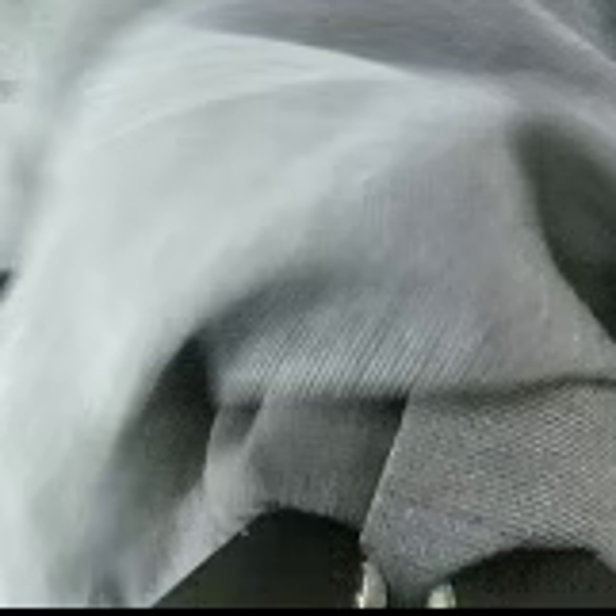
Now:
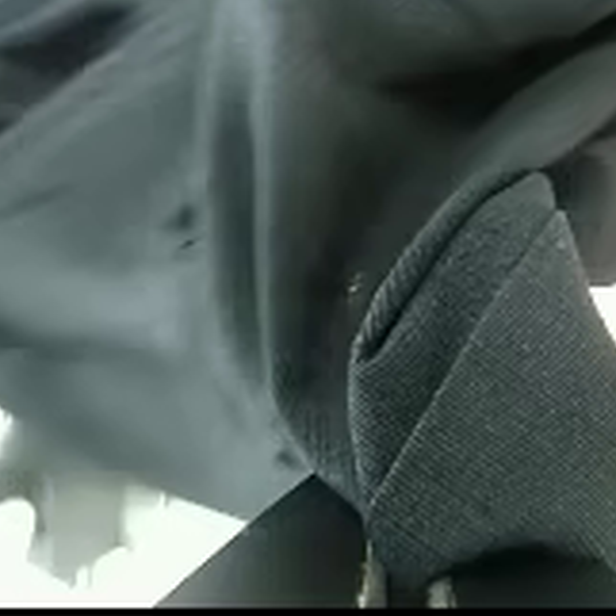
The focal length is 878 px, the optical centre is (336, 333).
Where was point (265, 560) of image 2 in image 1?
on the gripper
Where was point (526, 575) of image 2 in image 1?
on the gripper
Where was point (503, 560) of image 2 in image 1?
on the gripper
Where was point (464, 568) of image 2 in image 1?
on the gripper
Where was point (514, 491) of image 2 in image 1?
moved
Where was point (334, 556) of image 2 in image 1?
on the gripper
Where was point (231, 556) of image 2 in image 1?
on the gripper
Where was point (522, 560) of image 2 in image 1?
on the gripper
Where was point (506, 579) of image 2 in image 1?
on the gripper
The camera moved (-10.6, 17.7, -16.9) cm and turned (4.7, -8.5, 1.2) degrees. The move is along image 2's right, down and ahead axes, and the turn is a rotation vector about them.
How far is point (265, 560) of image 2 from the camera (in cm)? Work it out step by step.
Same point in image 1: it moves with the camera, so can't triangulate
Depth ≈ 11.4 cm
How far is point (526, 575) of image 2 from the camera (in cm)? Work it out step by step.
Same point in image 1: it moves with the camera, so can't triangulate
Depth ≈ 11.1 cm
